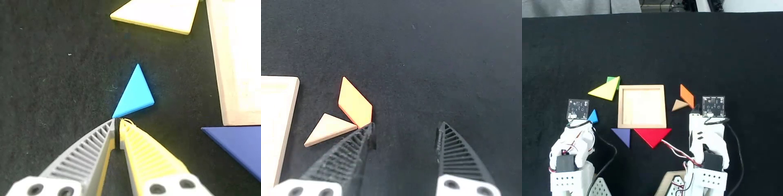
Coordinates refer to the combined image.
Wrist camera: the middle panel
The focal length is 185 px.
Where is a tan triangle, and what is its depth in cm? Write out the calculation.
Position in the image: (328, 129)
Edges: (322, 114), (331, 138)
Size in the image = sqrt((331 - 322)^2 + (138 - 114)^2) = 26 px
Actual size ≈ 2.4 cm
Distance from the camera = focal length * actual size / size in the image = 185 * 2.4 / 26 = 17.1 cm
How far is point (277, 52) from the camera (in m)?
0.212
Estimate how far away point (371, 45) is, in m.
0.232
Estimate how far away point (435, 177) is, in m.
0.163
